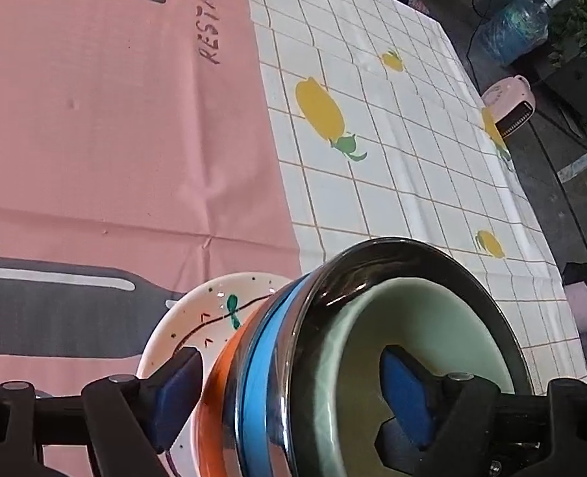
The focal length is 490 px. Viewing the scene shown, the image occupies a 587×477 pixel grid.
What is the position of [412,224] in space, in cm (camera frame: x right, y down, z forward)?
(9.6, -1.2, 38.4)

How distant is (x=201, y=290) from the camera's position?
21.6 cm

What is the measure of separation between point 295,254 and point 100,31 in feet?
0.64

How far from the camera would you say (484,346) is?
0.542ft

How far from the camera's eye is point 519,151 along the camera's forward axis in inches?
74.59

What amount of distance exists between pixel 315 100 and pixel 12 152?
0.807 ft

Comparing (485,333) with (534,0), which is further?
(534,0)

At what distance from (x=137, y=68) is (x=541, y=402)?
0.29 meters

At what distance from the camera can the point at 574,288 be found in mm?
1311

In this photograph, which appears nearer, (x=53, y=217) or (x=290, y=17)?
(x=53, y=217)

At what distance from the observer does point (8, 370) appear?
169mm

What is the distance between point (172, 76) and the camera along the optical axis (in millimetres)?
300

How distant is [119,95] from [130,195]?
0.07 metres

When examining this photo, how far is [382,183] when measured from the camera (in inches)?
15.18

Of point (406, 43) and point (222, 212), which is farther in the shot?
point (406, 43)

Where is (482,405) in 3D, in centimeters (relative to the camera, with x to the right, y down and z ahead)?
(3.7, 3.2, 8.5)

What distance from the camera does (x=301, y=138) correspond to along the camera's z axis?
351mm

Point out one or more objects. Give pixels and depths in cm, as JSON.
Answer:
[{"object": "table", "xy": [354, 23], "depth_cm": 51.1}, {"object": "pink printed placemat", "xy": [29, 100], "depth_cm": 22.8}]
